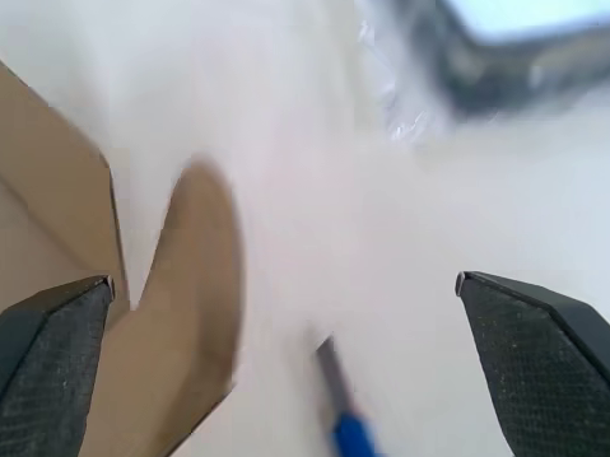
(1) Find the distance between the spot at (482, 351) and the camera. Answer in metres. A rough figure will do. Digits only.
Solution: 0.10
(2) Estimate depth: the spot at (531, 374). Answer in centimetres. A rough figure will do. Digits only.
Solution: 8
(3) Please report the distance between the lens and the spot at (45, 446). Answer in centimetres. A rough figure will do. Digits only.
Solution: 7
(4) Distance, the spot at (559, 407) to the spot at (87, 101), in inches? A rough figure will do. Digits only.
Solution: 10
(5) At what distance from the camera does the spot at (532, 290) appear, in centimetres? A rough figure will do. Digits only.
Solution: 8
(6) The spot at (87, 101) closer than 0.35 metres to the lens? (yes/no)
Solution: yes
